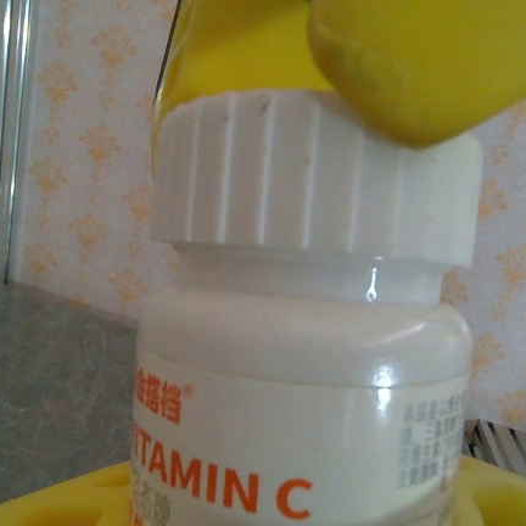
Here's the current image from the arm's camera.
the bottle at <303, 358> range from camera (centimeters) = 5
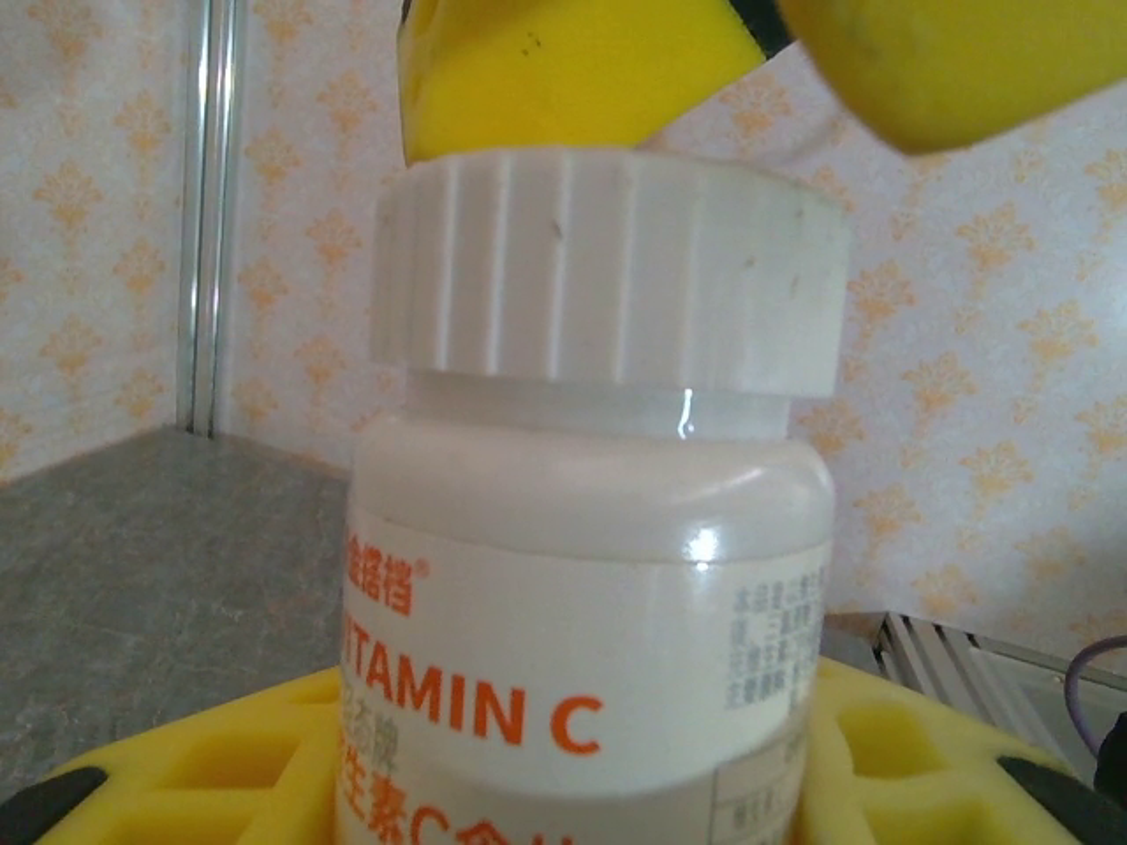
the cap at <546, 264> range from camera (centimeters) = 5
